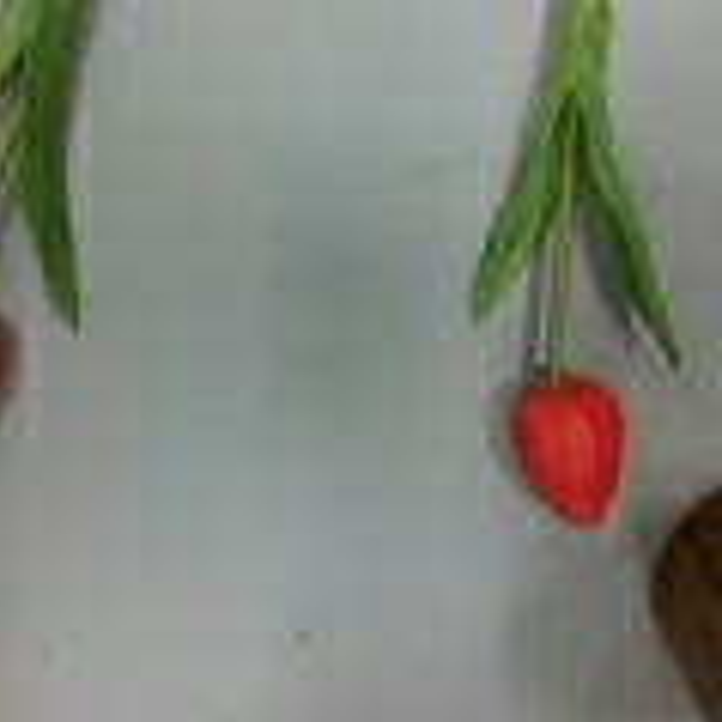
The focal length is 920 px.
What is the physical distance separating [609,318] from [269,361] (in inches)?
4.19

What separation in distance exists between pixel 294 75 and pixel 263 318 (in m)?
0.071

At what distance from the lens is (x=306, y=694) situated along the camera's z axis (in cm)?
32.2

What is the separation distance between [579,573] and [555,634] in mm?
24

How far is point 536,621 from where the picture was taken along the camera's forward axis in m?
0.312

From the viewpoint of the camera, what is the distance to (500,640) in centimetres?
31.5

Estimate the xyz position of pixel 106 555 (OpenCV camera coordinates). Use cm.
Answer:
(-8.5, 6.5, 30.9)

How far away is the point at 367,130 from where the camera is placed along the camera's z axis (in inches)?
10.62

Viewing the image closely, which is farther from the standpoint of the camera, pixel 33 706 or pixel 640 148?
pixel 33 706

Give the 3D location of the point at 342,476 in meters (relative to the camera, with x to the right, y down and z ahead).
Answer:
(-0.006, 0.038, 0.299)

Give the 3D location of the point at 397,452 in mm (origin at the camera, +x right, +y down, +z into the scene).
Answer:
(12, 30, 297)

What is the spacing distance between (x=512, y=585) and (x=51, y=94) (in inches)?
8.17

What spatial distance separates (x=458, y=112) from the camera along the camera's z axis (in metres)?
0.268

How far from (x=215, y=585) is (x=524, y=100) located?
18.4 centimetres

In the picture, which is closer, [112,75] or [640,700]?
[112,75]

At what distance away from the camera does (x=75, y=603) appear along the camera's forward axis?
1.029 feet

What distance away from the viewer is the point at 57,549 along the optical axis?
0.308 metres

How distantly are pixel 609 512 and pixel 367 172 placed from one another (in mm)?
136

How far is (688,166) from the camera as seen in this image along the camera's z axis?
0.271 meters

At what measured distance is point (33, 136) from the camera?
10.12 inches
